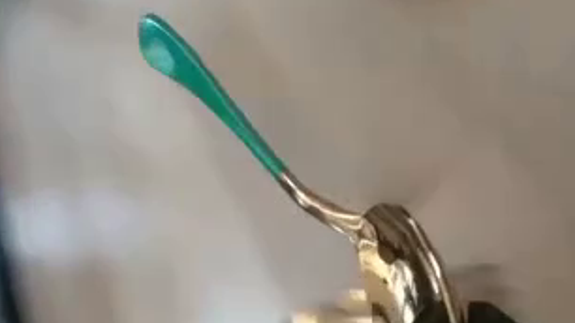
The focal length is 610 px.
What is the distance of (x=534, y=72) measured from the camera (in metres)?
0.139

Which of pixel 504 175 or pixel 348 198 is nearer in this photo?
pixel 504 175

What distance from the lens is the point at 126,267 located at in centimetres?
28.9

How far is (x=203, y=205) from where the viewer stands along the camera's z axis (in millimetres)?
246

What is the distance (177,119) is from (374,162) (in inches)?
4.76

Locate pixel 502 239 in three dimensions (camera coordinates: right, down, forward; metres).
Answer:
(0.052, 0.018, 0.139)

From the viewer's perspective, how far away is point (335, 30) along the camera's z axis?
20.0 centimetres

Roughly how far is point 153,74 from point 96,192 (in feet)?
0.238

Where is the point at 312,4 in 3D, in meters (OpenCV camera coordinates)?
(0.010, -0.052, 0.212)

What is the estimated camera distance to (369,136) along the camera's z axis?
180mm

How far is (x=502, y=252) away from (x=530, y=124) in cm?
3.1

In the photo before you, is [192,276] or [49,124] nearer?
[192,276]

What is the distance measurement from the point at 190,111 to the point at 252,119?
0.045 metres

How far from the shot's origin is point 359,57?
18.9 cm

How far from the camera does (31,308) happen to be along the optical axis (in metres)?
0.375

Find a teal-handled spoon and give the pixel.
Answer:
(280, 171)

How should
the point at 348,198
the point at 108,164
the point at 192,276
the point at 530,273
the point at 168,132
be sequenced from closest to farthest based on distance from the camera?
the point at 530,273
the point at 348,198
the point at 192,276
the point at 168,132
the point at 108,164

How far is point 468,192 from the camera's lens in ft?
0.489
